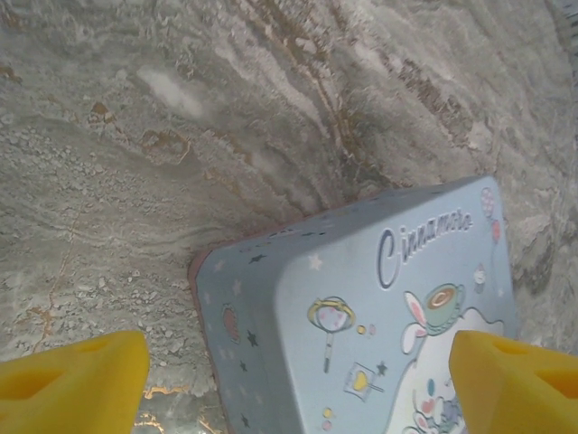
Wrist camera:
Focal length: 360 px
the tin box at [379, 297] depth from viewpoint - 14 cm.
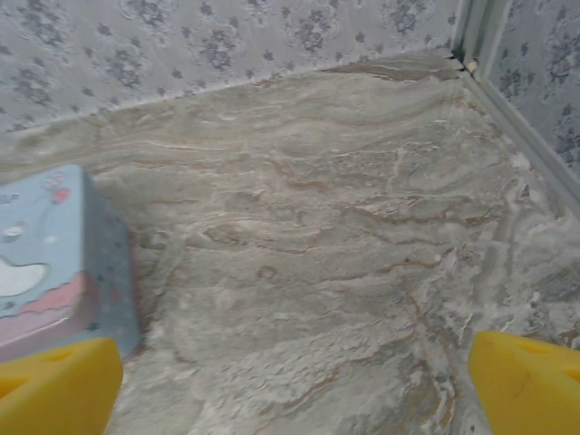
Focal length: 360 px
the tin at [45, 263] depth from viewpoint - 20 cm.
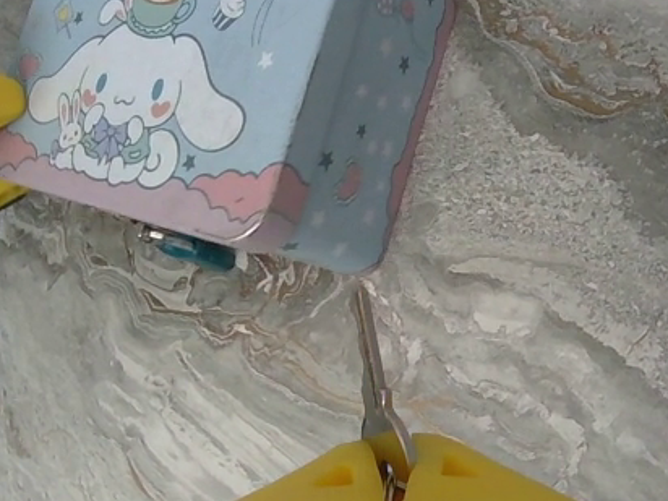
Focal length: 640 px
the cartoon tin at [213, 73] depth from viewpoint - 21 cm.
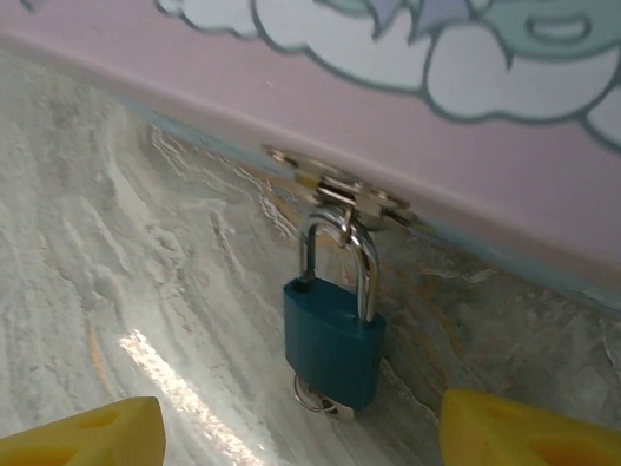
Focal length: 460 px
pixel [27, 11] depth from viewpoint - 7 cm.
